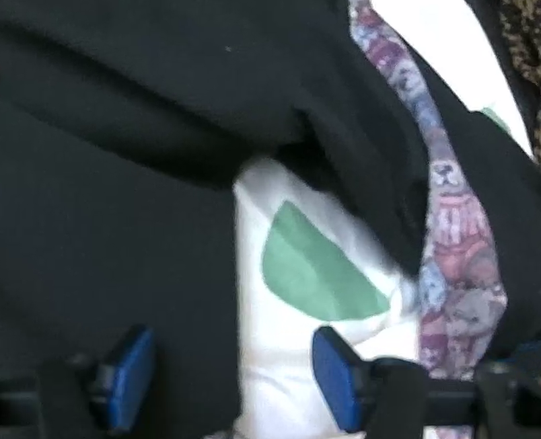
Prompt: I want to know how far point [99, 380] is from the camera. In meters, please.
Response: The camera is 0.094 meters from point [99, 380].

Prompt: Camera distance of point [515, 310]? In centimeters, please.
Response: I'd say 24.2 centimeters.

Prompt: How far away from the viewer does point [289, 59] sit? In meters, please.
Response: It's 0.233 meters away.

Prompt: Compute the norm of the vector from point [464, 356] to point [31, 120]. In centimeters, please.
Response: roughly 23.1 centimeters

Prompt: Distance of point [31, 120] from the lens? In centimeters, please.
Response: Maybe 18.1 centimeters.

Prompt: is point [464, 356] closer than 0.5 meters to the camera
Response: yes

